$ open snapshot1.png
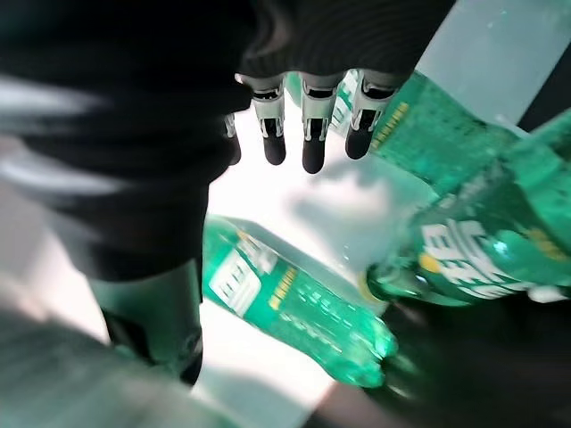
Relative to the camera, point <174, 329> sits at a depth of 3.2 in.
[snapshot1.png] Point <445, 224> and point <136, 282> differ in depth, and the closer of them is point <136, 282>.
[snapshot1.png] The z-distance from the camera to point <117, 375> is 2.8 in.
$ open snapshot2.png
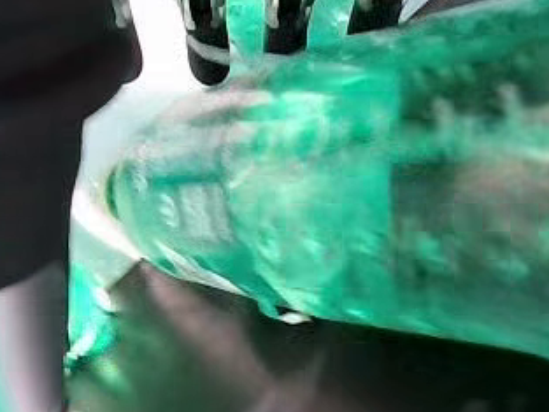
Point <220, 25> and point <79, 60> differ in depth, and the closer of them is point <79, 60>.
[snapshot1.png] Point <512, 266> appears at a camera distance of 4.0 in.
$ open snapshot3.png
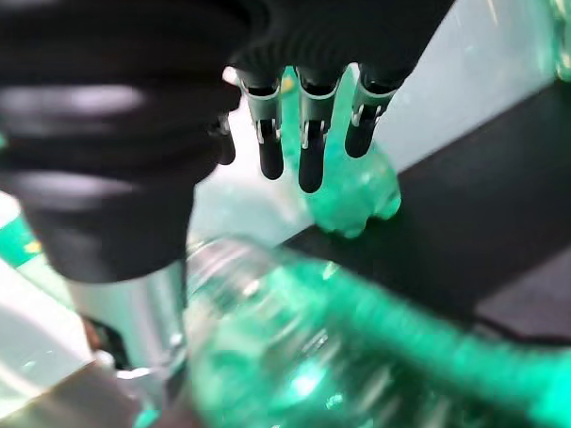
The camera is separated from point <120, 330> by 2.6 in.
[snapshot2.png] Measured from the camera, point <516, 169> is 2.8 in away.
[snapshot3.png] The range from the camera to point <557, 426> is 4.8 in.
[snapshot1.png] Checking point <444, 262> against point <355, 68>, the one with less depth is point <355, 68>.
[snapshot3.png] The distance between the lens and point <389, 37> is 2.9 in.
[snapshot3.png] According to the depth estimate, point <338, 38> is 2.7 in from the camera.
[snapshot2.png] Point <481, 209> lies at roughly 2.9 in from the camera.
